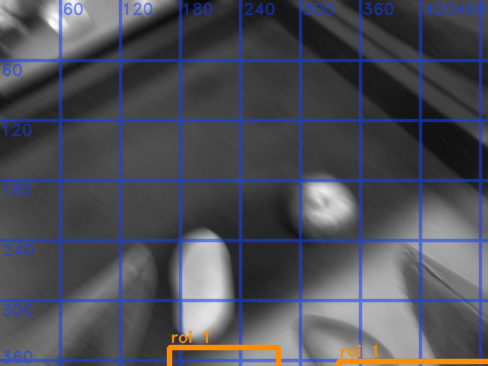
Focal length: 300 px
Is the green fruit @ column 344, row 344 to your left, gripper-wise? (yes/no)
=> no
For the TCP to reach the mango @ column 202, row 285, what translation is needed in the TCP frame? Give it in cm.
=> left: 5.5 centimetres / down: 19.1 centimetres / forward: 15.7 centimetres
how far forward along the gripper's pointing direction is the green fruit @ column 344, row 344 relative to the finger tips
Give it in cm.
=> 9.4 centimetres
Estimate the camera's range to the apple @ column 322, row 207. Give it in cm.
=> 33.0 centimetres
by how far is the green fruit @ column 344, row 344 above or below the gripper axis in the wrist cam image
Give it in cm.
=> down: 19.8 centimetres
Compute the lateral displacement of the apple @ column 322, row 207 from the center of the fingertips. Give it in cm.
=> right: 7.6 centimetres
